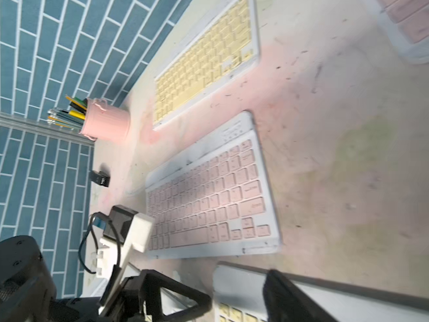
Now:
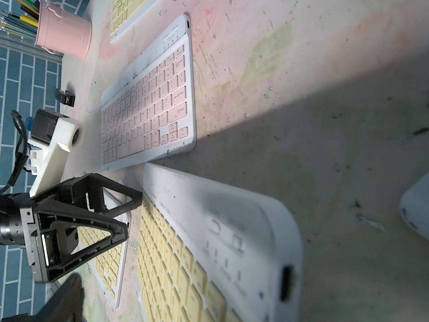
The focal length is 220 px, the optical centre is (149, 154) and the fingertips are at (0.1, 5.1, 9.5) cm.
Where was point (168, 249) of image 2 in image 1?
out of view
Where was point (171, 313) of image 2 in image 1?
out of view
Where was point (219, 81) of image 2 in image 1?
[300, 169]
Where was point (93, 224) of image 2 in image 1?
out of view
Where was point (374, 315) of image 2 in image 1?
out of view
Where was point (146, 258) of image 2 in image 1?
out of view
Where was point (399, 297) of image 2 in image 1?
out of view
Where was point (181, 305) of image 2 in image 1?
out of view
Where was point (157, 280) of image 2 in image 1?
out of view
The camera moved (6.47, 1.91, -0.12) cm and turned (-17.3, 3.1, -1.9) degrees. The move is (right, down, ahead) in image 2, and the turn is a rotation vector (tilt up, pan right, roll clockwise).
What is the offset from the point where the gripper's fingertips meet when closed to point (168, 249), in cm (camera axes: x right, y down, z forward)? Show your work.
In image 1: out of view, so can't triangulate
Depth by eye ≈ 14.4 cm
Right of the camera ≈ 1.2 cm
Down from the camera ≈ 5.7 cm
From the fingertips = (right, down, depth) - fingertips = (1.2, 5.7, 14.4) - (0.1, 5.1, 9.5) = (1.1, 0.6, 4.9) cm
If I closed now, would that point be between the fingertips? no
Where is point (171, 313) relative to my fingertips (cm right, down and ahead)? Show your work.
In image 1: out of view, so can't triangulate
Depth by eye ≈ 12.4 cm
Right of the camera ≈ 1.2 cm
Down from the camera ≈ 8.3 cm
From the fingertips = (right, down, depth) - fingertips = (1.2, 8.3, 12.4) - (0.1, 5.1, 9.5) = (1.1, 3.2, 2.9) cm
If I closed now, would that point be between the fingertips? no
